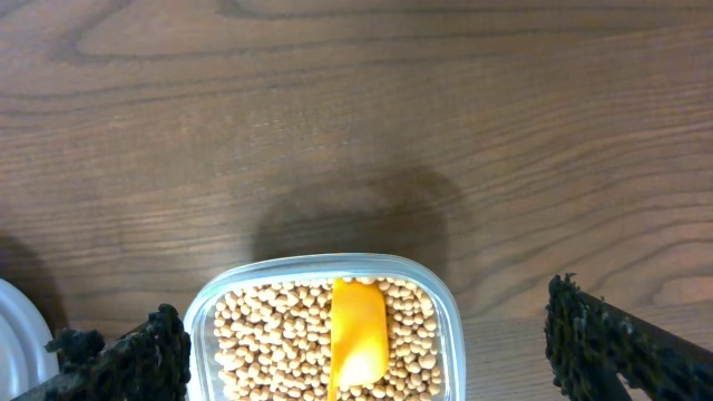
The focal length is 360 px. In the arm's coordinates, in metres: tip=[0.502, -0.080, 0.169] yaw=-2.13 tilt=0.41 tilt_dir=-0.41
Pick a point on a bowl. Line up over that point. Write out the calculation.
Bowl: pixel (342, 265)
Going straight down, the gripper lands at: (366, 255)
Gap right in the picture ≈ -0.014 m
Gap up in the picture ≈ -0.006 m
Picture right, in the arm's axes = (cos(yaw), sin(yaw)) = (cos(-2.13), sin(-2.13)) = (-0.531, -0.848)
Picture up, in the arm's axes = (-sin(yaw), cos(yaw)) = (0.848, -0.531)
Move = gap right × picture right + gap up × picture up = -0.014 × (-0.531, -0.848) + (-0.006) × (0.848, -0.531) = (0.002, 0.015) m
Goal = tip + move = (0.502, -0.080) + (0.002, 0.015) = (0.504, -0.065) m
Distance to move = √(0.002² + 0.015²) = 0.015 m
Lined up already (within 0.02 m)? 0.015 < 0.02, so yes
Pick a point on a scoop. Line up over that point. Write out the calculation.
Scoop: pixel (360, 335)
Going straight down, the gripper lands at: (366, 255)
Gap right in the picture ≈ -0.003 m
Gap up in the picture ≈ -0.046 m
Picture right, in the arm's axes = (cos(yaw), sin(yaw)) = (cos(-2.13), sin(-2.13)) = (-0.531, -0.848)
Picture up, in the arm's axes = (-sin(yaw), cos(yaw)) = (0.848, -0.531)
Move = gap right × picture right + gap up × picture up = -0.003 × (-0.531, -0.848) + (-0.046) × (0.848, -0.531) = (-0.037, 0.027) m
Goal = tip + move = (0.502, -0.080) + (-0.037, 0.027) = (0.465, -0.053) m
Distance to move = √((-0.037)² + 0.027²) = 0.046 m
Lined up already (within 0.02 m)? 0.046 ≥ 0.02, so no
